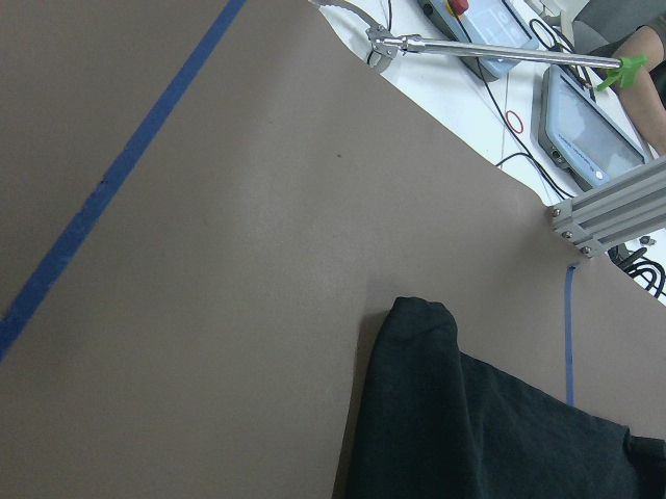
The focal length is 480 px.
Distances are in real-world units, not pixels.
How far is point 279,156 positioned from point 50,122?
0.138 m

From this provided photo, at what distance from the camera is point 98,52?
0.939ft

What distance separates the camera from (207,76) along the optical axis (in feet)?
1.066

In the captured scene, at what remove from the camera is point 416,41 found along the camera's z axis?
636 mm

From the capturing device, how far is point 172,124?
0.296 metres

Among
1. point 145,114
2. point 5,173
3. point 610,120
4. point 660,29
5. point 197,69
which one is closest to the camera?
point 5,173

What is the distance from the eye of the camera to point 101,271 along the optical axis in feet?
0.796

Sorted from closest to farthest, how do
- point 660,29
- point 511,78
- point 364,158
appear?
point 364,158 < point 511,78 < point 660,29

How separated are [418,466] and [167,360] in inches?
6.52

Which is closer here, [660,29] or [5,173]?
[5,173]

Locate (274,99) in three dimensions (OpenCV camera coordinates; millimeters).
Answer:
(-43, -111, 352)

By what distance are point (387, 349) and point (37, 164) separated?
225 mm

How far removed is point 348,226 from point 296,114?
3.62 inches

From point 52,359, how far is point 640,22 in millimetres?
1938

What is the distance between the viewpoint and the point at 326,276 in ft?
1.055

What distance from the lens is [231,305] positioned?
27.6 cm

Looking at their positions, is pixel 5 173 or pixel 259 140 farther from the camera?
pixel 259 140

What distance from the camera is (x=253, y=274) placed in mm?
291

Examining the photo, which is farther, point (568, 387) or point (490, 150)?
point (490, 150)

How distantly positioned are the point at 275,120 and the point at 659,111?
1074mm

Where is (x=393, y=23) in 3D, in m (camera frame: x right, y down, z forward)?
(0.086, -0.327, 0.691)

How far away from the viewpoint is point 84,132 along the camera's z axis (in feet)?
0.866

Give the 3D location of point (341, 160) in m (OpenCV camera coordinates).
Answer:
(0.006, -0.070, 0.369)
